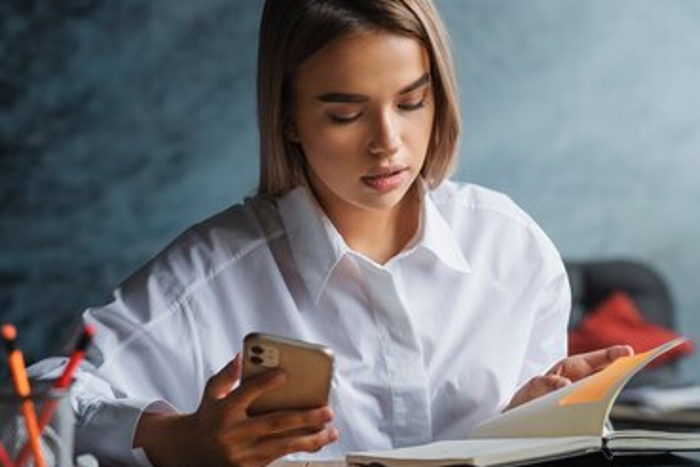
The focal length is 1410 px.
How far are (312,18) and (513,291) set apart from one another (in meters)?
0.45

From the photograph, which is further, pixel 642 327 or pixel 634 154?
pixel 634 154

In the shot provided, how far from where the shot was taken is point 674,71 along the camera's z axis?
16.9 ft

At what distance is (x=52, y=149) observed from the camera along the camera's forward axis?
537 centimetres

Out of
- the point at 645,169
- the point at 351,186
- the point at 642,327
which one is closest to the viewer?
the point at 351,186

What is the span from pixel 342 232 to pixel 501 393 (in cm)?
29

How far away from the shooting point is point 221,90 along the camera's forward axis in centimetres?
533

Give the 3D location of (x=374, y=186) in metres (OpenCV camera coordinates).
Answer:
(0.03, -0.05, 1.62)

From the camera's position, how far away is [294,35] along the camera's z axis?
1652mm

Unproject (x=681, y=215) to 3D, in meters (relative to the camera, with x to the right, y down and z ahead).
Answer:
(1.21, -0.07, 5.13)

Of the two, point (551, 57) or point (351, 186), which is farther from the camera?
point (551, 57)

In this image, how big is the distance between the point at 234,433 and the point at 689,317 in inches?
160

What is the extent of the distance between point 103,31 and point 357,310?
3855mm

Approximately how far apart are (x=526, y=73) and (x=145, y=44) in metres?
1.43

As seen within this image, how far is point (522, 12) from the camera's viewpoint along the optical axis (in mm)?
5239

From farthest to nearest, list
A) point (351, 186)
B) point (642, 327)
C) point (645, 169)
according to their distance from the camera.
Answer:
1. point (645, 169)
2. point (642, 327)
3. point (351, 186)

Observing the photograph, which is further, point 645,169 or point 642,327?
point 645,169

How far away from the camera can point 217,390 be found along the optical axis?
1327 mm

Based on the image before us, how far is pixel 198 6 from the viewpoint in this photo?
5.33 m

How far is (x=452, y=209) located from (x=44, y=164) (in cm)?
375

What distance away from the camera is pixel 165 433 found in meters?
1.37

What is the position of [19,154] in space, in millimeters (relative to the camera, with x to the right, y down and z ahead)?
(-1253, -298, 5381)

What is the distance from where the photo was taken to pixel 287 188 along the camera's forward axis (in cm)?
179
